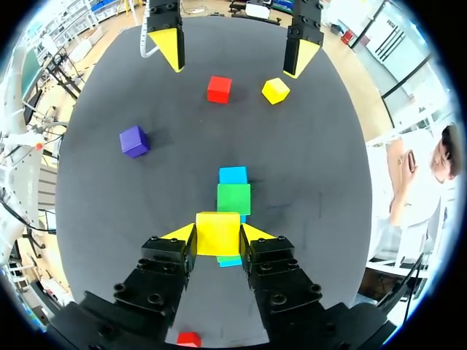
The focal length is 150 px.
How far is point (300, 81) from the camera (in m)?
0.255
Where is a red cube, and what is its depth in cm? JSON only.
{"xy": [220, 85], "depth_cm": 20.0}
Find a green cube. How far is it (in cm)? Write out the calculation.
Position in the image: (234, 197)
Edges: (217, 199), (249, 199)
Span in pixels = 249 - 217 = 32 px
Actual span ≈ 3.0 cm
Distance from the camera = focal length · actual span / span in pixels = 150 · 3.0 / 32 = 14.1 cm
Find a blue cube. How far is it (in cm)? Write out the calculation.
Position in the image: (232, 175)
Edges: (219, 175), (246, 175)
Span in pixels = 246 - 219 = 27 px
Actual span ≈ 3.1 cm
Distance from the camera = focal length · actual span / span in pixels = 150 · 3.1 / 27 = 17.2 cm
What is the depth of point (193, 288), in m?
0.165
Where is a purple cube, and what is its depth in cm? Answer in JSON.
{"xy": [133, 138], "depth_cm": 17.2}
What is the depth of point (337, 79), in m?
0.280
